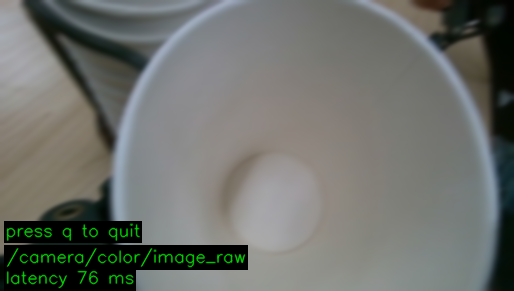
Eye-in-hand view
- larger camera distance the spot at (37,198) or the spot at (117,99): The spot at (37,198).
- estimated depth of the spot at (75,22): 10.5 cm.
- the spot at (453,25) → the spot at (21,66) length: 37.4 cm.
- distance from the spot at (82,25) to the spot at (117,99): 5.1 cm.
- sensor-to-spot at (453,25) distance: 20.9 cm.
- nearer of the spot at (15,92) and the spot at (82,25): The spot at (82,25).
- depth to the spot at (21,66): 23.8 cm.
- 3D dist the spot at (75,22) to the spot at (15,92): 18.0 cm.
